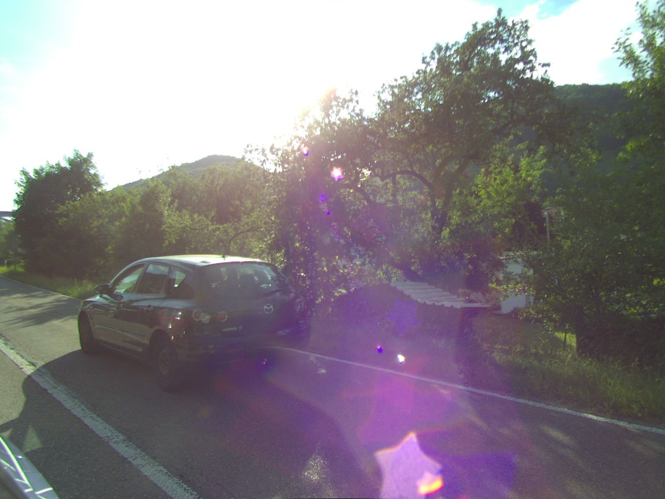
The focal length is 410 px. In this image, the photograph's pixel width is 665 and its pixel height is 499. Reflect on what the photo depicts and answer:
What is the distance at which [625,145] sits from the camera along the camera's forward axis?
6039mm

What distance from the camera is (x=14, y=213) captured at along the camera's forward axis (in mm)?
28220

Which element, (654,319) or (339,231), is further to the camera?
(339,231)

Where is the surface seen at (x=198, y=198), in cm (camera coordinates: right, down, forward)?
(-758, -281, 2361)

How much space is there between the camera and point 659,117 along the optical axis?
15.8 feet

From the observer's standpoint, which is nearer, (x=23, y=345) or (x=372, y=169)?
(x=23, y=345)

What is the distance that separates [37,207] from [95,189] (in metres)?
3.79

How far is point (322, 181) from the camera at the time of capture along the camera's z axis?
9373mm

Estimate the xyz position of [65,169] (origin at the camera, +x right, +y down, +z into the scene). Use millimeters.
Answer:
(-19589, -5683, 30824)

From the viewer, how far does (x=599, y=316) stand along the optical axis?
20.2 ft

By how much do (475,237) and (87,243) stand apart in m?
24.8

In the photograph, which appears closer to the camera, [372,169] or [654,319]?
[654,319]

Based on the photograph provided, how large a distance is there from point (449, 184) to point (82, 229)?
1964 cm

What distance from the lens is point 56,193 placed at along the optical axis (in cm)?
2864

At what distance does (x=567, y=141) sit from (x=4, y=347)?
10.6m

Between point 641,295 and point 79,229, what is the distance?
81.2ft

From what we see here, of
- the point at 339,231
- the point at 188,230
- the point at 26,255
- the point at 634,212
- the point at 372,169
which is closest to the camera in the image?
the point at 634,212

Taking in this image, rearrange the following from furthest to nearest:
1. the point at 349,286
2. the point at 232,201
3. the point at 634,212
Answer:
the point at 232,201 → the point at 634,212 → the point at 349,286

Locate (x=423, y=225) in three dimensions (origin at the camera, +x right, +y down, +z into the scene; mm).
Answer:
(2480, -645, 11182)

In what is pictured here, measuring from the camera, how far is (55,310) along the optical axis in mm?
11485

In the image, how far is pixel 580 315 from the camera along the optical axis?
619cm

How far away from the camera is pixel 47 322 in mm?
9381

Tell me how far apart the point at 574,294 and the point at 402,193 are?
7.39 meters
